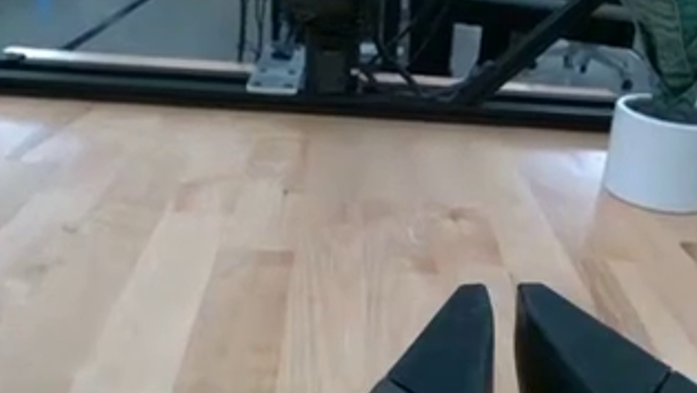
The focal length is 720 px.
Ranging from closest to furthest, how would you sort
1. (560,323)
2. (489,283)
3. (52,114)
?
1. (560,323)
2. (489,283)
3. (52,114)

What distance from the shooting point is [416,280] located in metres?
0.465

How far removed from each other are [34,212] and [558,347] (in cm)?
50.7

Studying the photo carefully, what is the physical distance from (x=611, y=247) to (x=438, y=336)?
47.2cm

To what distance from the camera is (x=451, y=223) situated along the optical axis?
543 millimetres

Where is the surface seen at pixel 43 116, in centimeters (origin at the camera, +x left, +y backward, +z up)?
(28.2, -70.5, 7.5)

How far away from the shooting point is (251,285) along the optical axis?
452mm

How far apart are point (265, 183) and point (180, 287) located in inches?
6.39

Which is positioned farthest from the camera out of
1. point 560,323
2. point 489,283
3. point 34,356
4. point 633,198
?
point 633,198

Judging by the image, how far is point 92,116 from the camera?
712 mm

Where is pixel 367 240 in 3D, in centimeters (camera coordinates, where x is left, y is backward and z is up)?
(-1.5, -51.1, -3.1)

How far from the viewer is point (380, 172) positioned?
2.061ft

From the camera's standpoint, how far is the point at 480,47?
4.339 feet

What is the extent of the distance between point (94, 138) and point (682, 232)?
50.8cm

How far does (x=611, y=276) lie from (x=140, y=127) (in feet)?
1.464

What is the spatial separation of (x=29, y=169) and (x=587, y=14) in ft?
1.797

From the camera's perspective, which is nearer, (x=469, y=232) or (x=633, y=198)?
(x=469, y=232)

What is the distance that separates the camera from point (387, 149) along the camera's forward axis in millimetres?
674

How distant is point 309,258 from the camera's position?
0.484m

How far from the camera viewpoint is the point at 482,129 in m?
0.743

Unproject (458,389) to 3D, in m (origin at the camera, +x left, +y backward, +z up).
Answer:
(-0.011, -0.071, -0.019)

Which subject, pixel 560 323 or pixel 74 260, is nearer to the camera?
pixel 560 323
